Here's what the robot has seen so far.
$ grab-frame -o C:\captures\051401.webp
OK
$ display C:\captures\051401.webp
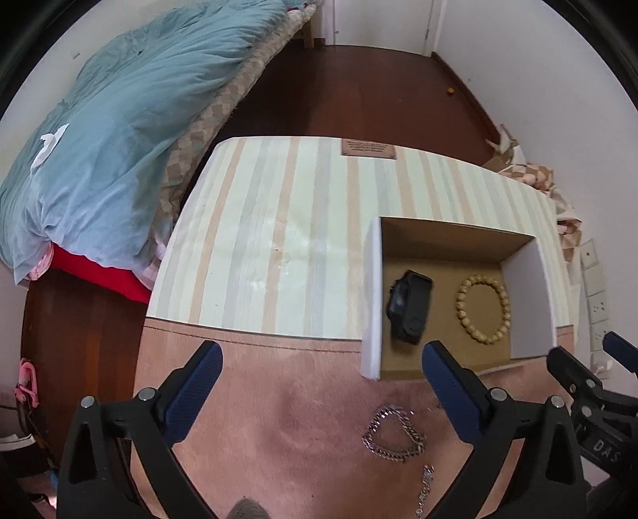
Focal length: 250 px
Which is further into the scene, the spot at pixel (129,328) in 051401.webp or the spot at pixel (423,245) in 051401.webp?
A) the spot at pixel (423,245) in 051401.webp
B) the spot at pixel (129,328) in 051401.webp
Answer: B
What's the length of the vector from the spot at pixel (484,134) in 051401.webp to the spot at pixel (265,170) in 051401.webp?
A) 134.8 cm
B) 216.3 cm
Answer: A
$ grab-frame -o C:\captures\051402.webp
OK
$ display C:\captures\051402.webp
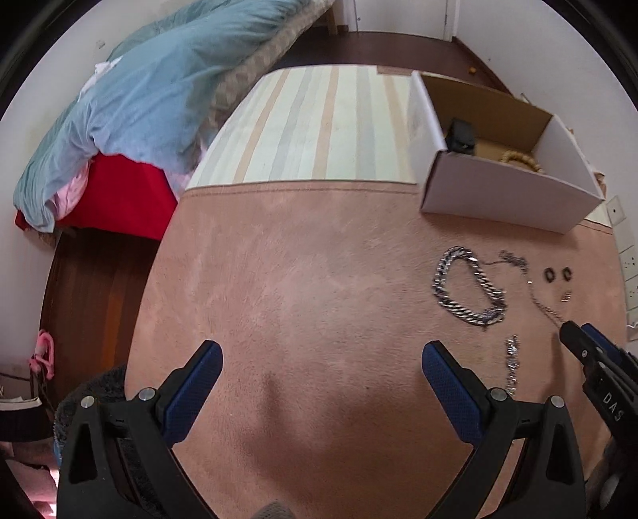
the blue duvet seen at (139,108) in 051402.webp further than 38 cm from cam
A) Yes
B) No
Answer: B
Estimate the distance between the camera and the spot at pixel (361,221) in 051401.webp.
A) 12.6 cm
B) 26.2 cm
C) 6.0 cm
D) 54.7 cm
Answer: B
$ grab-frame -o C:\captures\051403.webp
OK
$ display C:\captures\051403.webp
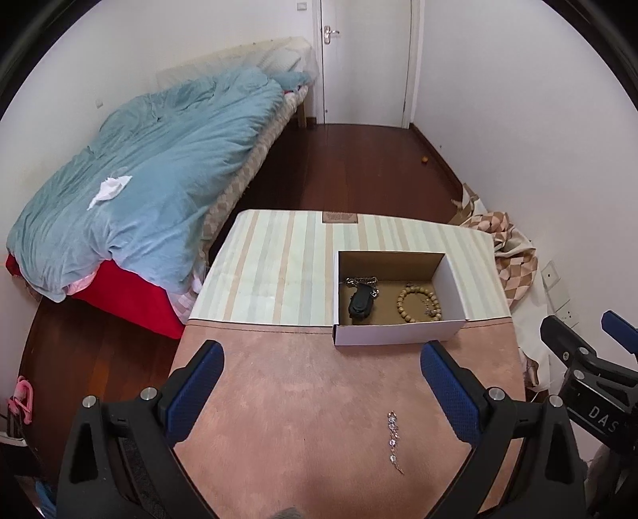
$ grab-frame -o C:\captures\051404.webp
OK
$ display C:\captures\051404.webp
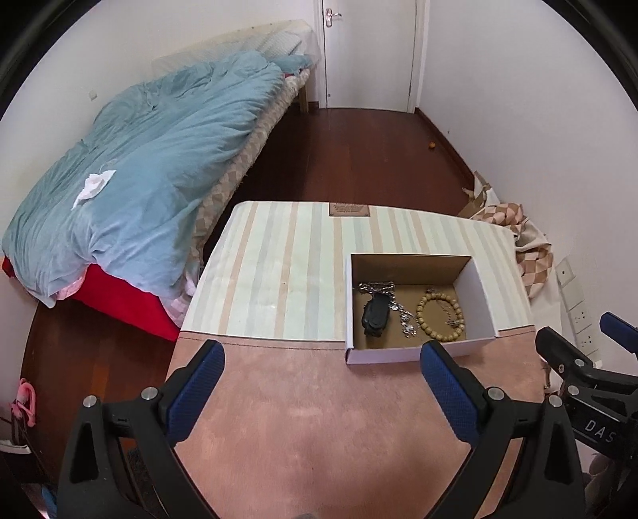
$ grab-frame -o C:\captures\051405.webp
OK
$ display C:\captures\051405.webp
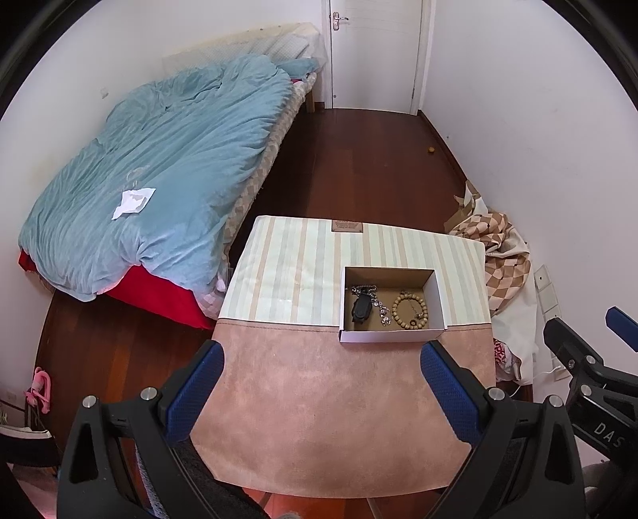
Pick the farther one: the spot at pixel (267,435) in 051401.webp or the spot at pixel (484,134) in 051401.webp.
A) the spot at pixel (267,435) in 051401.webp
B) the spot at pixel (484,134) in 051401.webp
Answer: B
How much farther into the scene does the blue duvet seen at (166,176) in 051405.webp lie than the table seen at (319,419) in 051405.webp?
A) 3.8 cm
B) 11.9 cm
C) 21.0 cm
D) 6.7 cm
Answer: B
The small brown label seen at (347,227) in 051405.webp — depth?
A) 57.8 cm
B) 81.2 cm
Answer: A
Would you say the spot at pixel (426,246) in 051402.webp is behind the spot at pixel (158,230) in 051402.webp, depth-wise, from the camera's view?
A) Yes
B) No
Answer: B
